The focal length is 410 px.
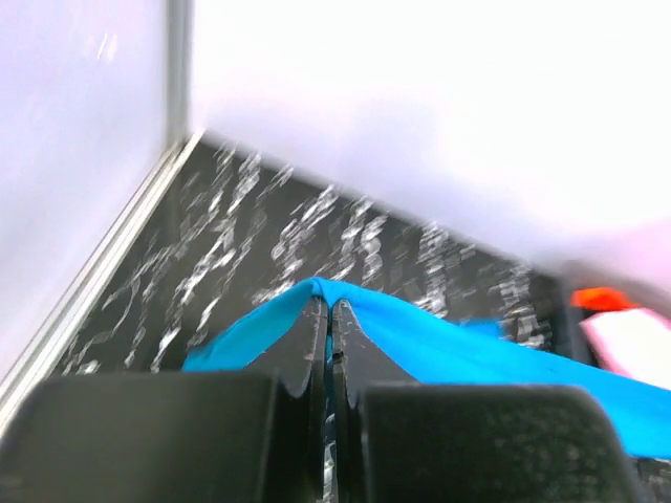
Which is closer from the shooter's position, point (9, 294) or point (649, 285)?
point (9, 294)

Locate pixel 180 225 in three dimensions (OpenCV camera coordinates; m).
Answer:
(-0.260, -0.049, 0.678)

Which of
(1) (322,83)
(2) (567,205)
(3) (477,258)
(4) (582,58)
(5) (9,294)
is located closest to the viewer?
(5) (9,294)

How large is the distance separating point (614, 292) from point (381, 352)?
948 mm

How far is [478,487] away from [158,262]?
0.666 metres

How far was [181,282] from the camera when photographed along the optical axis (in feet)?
2.054

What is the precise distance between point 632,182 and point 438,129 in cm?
34.4

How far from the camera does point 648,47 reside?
527 mm

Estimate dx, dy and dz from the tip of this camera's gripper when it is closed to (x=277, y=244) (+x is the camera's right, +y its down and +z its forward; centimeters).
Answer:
(-10.3, -3.8, 57.1)

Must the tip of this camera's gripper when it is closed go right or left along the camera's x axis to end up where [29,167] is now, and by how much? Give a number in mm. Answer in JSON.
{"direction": "left", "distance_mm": 318}

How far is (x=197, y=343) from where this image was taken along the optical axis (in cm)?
58.6

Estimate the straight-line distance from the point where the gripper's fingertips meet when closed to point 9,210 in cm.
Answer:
43.2

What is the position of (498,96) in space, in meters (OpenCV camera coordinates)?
(0.245, -0.241, 0.616)

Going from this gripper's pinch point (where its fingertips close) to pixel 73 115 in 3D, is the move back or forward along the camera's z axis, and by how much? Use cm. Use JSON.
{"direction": "forward", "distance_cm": 31.1}

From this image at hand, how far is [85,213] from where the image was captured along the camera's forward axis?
0.569 m

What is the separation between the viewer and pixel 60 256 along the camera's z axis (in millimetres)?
541

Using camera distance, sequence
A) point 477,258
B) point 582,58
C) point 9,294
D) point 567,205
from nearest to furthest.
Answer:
point 9,294
point 582,58
point 567,205
point 477,258

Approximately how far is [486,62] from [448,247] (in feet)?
1.255

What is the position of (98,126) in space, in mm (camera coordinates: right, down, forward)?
(-305, -165, 516)

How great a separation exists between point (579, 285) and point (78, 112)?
3.075 ft

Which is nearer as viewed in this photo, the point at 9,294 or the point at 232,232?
the point at 9,294

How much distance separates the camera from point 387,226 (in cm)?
83.2

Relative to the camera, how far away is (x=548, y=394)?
0.034 m

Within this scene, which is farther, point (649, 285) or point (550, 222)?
point (649, 285)

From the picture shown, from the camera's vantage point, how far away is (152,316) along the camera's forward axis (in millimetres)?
584

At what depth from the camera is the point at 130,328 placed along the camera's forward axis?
0.565 metres

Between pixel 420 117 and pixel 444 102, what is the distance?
45 millimetres
